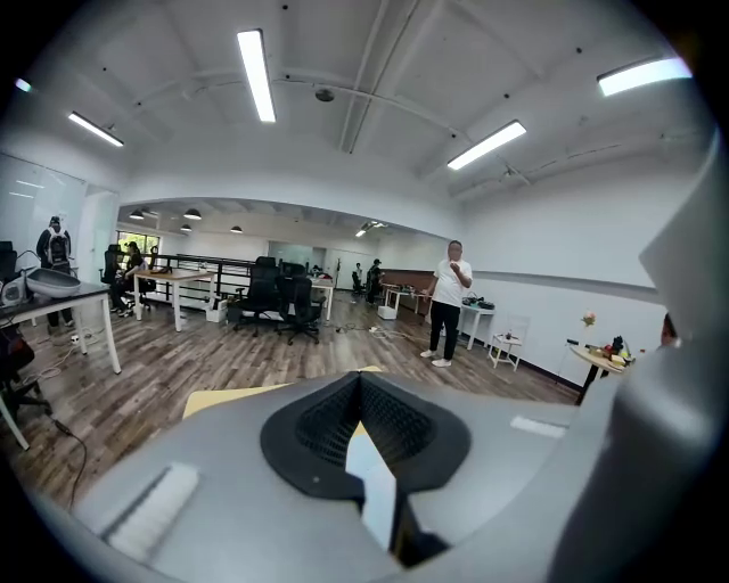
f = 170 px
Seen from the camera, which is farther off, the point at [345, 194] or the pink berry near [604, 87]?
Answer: Not in this picture.
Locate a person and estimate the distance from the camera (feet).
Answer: [452, 300], 7 feet
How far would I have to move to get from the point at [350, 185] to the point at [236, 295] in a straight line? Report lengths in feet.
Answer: 10
